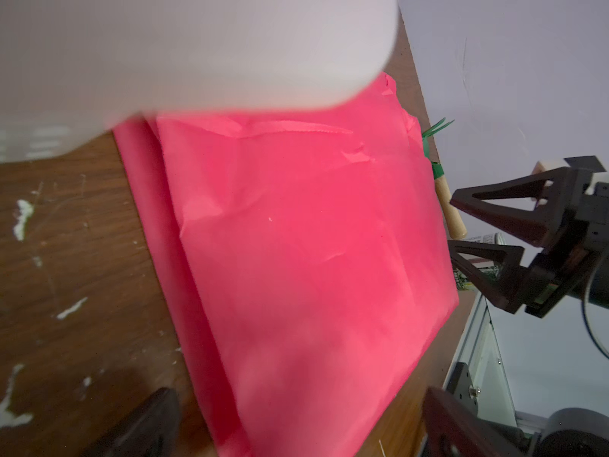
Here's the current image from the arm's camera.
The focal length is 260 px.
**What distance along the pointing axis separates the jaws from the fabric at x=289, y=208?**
Approximately 2.4 inches

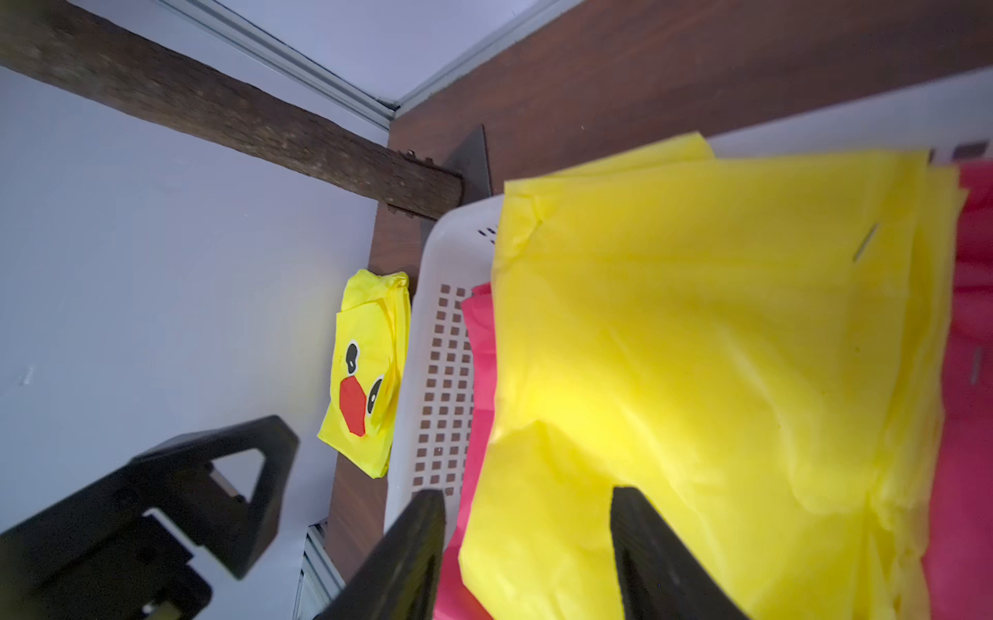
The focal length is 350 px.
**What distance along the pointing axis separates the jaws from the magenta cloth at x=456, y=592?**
Approximately 2.3 inches

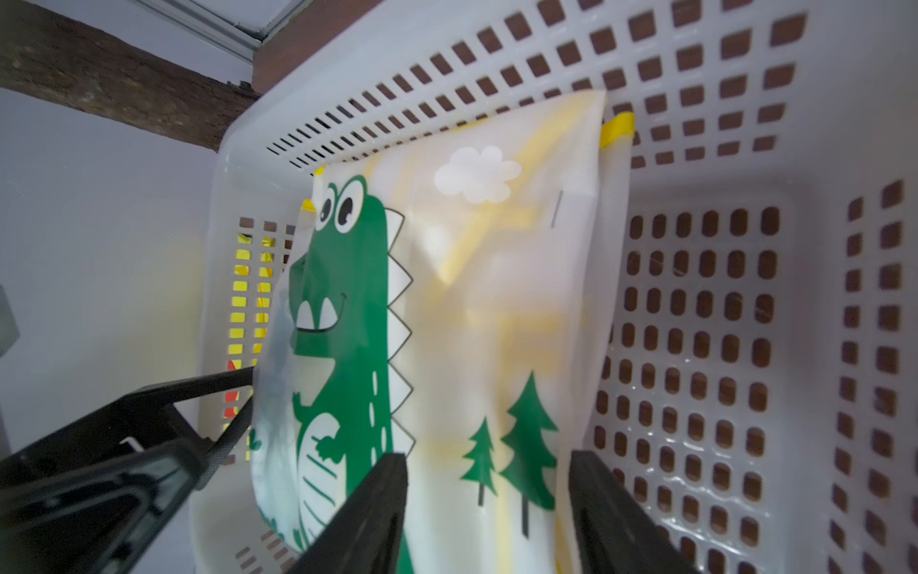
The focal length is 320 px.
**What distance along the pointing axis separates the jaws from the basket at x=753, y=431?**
Approximately 1.0 inches

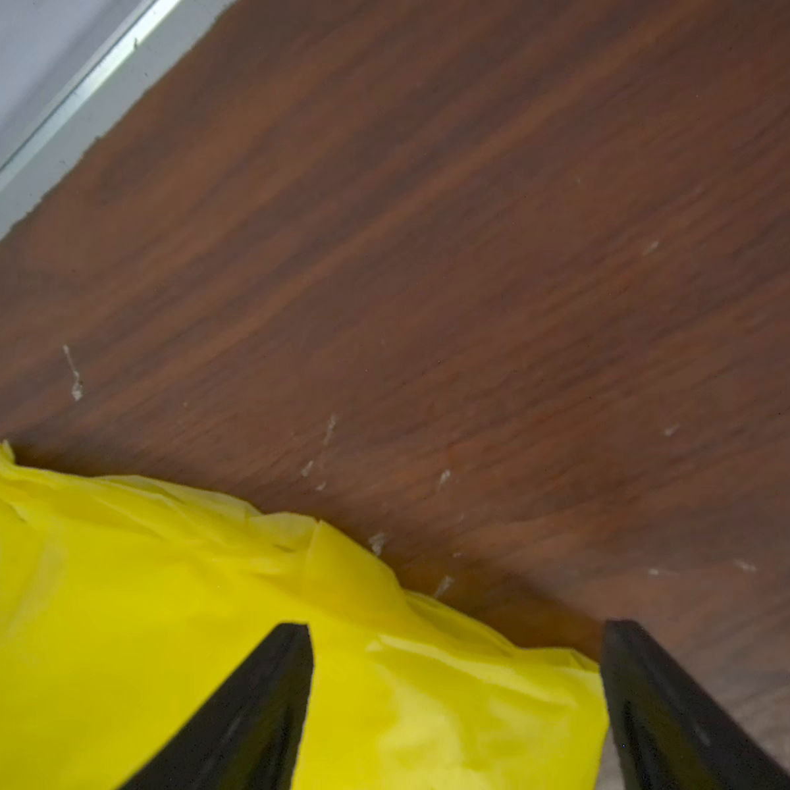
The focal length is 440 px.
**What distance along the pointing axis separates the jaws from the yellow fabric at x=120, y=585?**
Approximately 1.7 inches

